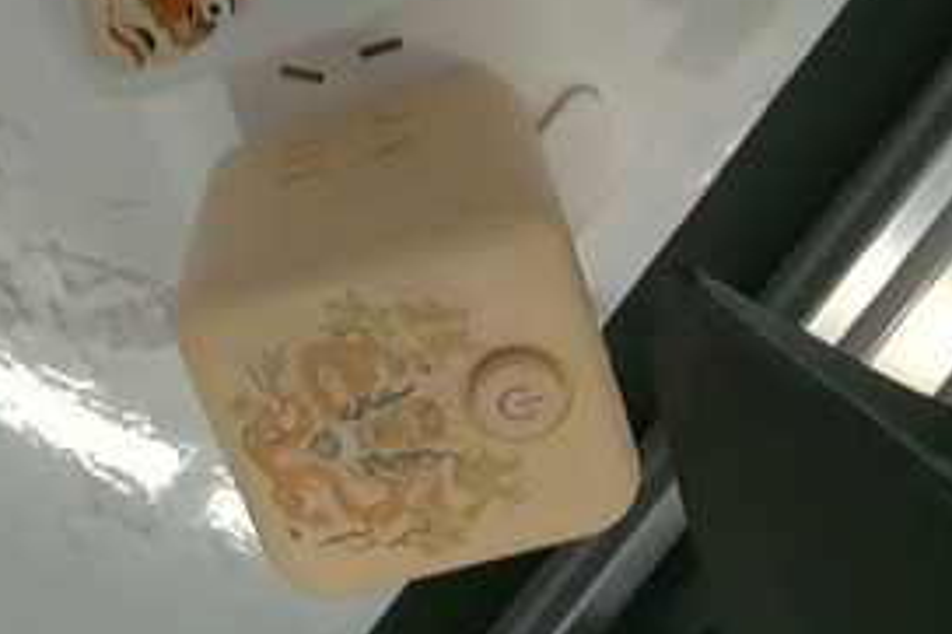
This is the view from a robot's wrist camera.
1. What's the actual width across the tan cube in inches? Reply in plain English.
Something like 2.2 inches.
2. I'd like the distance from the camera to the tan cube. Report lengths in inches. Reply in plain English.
Looks like 7.4 inches.
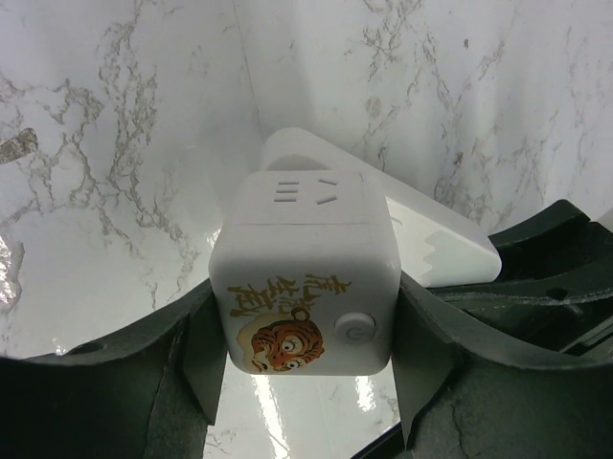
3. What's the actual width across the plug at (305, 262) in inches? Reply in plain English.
Something like 2.1 inches.
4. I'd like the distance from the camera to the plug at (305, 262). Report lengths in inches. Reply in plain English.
Looks like 4.1 inches.
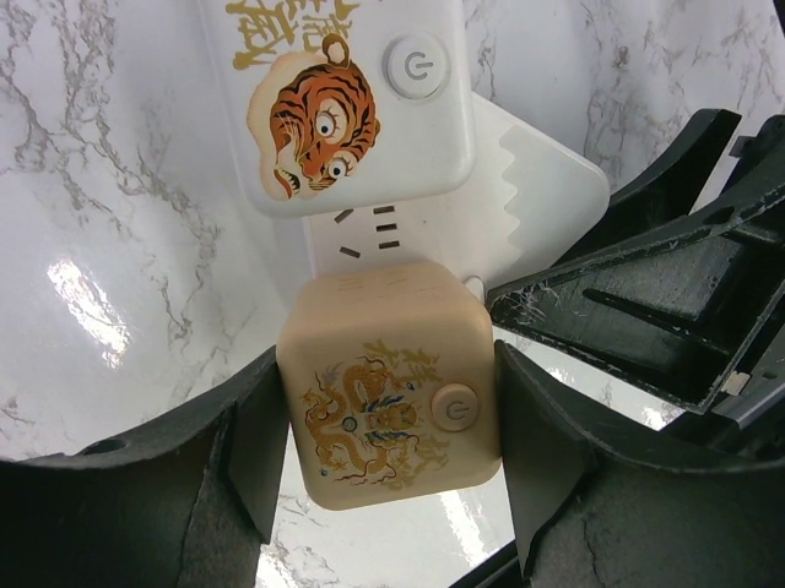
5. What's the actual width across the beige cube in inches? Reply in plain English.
Something like 2.1 inches.
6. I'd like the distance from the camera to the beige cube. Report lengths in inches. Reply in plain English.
Looks like 4.7 inches.
